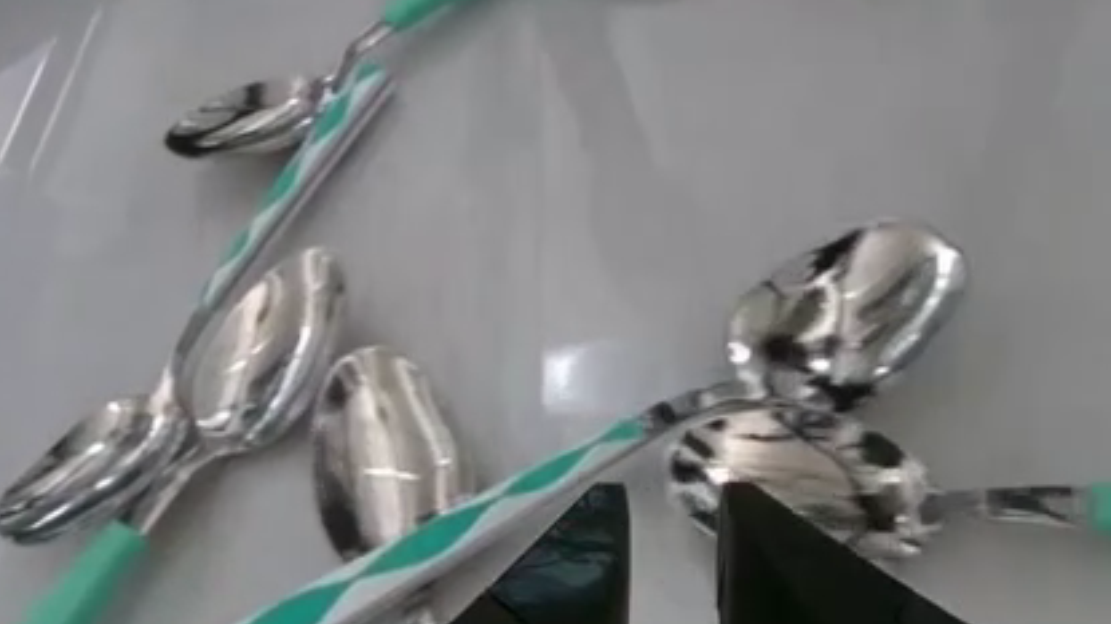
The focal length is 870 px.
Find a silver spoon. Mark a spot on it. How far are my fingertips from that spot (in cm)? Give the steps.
Where the fingertips would meet: at (665, 534), depth ~ 11.0 cm
Silver spoon: at (392, 467), depth ~ 19.8 cm
Ahead = object depth - fingertip depth = 19.8 - 11.0 = 8.8 cm
Right of the fingertips ~ -5.4 cm
Down from the fingertips ~ 0.0 cm
Straight-line distance = sqrt(ahead**2 + right**2 + down**2) = sqrt(8.8**2 + (-5.4)**2 + 0.0**2) = 10.3 cm
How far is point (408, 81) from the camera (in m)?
0.293
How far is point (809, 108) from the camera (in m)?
0.256
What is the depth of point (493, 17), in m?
0.303
